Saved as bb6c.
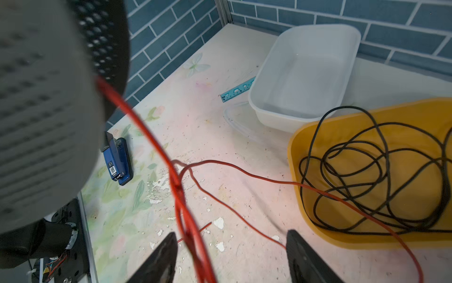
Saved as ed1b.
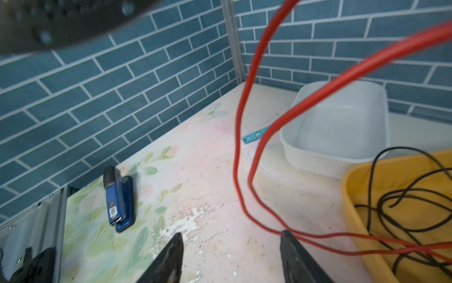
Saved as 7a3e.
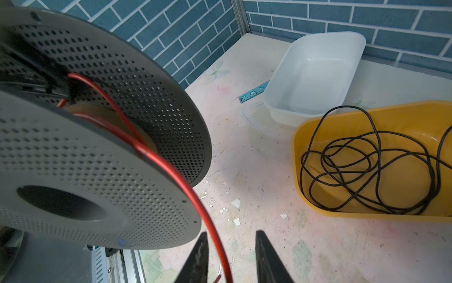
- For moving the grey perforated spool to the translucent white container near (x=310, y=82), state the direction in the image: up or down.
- up
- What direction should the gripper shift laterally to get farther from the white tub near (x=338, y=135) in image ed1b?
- left
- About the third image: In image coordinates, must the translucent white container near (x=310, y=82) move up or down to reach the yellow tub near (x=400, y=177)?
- down
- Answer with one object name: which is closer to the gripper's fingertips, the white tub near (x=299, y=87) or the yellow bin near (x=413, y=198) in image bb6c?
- the yellow bin
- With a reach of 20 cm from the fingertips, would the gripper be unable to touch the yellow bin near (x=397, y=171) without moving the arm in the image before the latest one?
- yep
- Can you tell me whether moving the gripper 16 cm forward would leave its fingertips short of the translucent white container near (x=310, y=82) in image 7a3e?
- yep
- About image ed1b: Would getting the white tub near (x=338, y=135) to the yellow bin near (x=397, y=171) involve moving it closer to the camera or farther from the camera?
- closer
